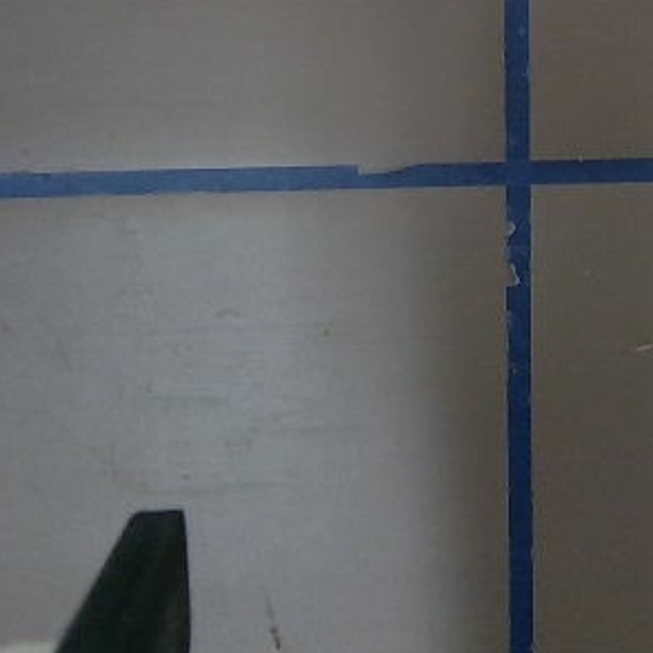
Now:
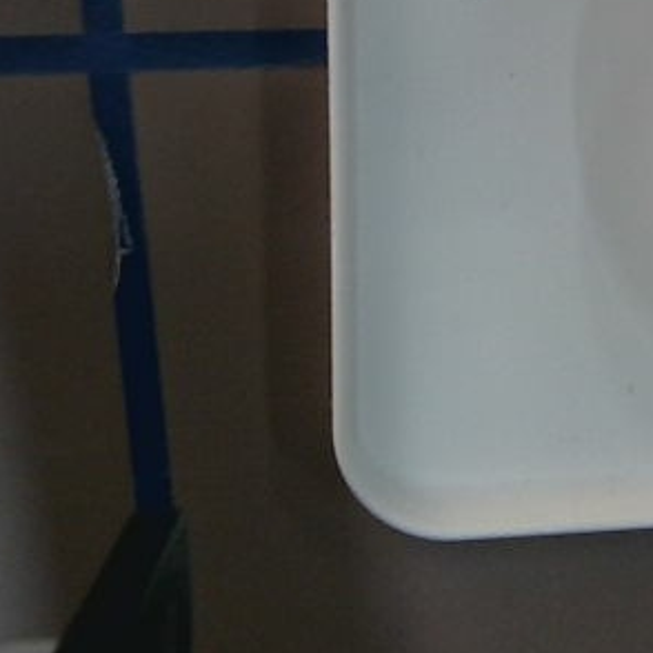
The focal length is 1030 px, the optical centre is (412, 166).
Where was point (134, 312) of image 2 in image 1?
out of view
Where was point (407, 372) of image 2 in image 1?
out of view
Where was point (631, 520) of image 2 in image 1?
out of view
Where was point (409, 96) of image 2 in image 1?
out of view
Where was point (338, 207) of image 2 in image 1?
out of view
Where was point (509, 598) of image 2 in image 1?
out of view
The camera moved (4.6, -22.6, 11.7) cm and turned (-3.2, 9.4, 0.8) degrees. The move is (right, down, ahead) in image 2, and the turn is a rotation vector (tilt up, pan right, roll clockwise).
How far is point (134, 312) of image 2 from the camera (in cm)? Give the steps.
Same point in image 1: out of view, so can't triangulate
Estimated depth ≈ 27.3 cm
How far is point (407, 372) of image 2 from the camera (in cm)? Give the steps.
Same point in image 1: out of view, so can't triangulate
Estimated depth ≈ 28.8 cm
